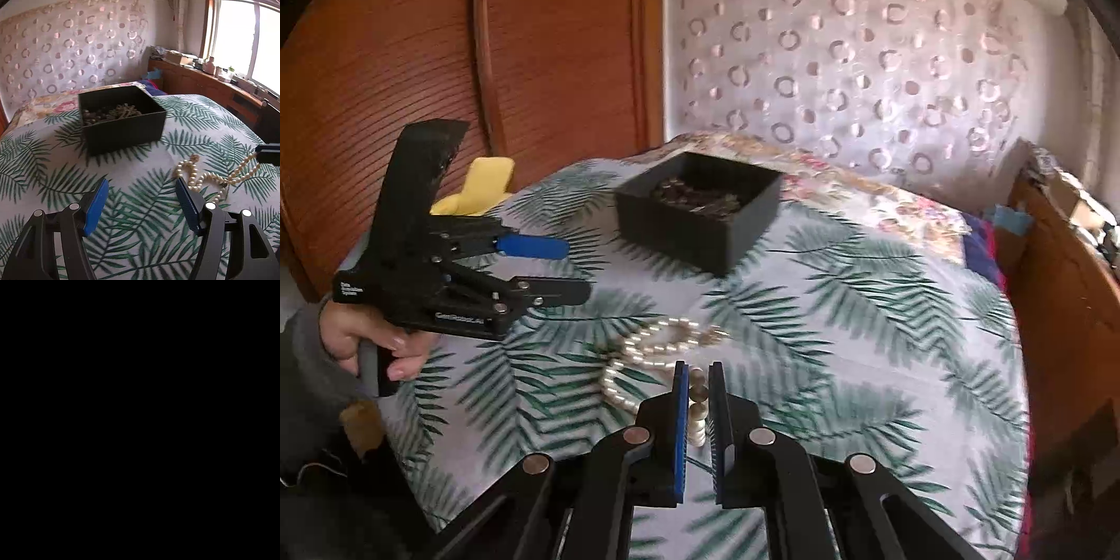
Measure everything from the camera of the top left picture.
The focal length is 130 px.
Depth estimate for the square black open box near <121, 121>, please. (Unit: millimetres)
That's 171 mm.
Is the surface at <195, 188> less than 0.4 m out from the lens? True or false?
true
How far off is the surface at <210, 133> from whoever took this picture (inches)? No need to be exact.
Approximately 10 in.
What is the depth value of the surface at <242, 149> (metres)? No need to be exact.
The camera is 0.23 m from the surface at <242, 149>.
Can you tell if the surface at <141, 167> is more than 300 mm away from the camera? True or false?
false
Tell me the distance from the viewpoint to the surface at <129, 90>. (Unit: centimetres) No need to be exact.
About 27 cm.
